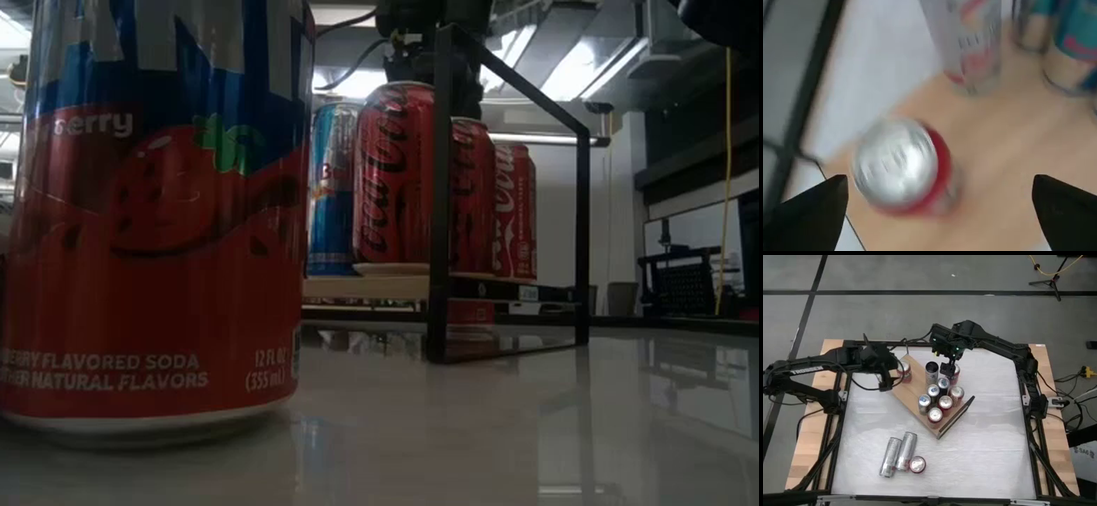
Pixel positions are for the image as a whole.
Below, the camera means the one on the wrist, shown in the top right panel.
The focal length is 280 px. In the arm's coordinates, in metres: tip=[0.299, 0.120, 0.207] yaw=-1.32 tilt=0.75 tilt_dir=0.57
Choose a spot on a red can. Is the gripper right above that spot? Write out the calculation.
Red can: pixel (902, 169)
Going straight down, the gripper lands at: (973, 217)
Offset right in the image ≈ -0.028 m
Offset up in the image ≈ 0.019 m
Image right, in the arm's axes = (cos(yaw), sin(yaw)) = (cos(-1.32), sin(-1.32)) = (0.248, -0.969)
Image up, in the arm's axes = (-sin(yaw), cos(yaw)) = (0.969, 0.248)
Move = offset right * image right + offset up * image up = -0.028 * (0.248, -0.969) + 0.019 * (0.969, 0.248) = (0.011, 0.032) m
Target = tip + move = (0.299, 0.120) + (0.011, 0.032) = (0.310, 0.152) m
Length of the move = sqrt(0.011^2 + 0.032^2) = 0.034 m
Lined up (within 0.02 m)? 0.034 >= 0.02, so no
